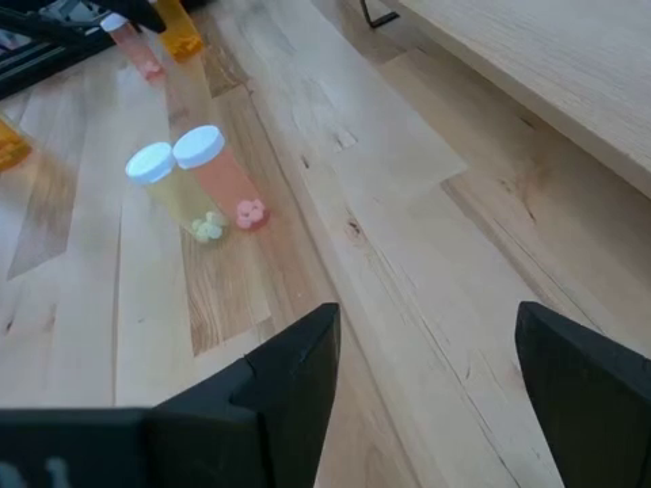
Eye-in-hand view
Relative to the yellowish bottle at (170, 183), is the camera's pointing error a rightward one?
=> yes
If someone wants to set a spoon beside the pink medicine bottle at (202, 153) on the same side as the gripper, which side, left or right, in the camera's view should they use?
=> right
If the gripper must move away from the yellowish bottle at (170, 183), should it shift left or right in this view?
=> right
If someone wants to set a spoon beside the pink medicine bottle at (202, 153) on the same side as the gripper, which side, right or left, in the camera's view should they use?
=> right
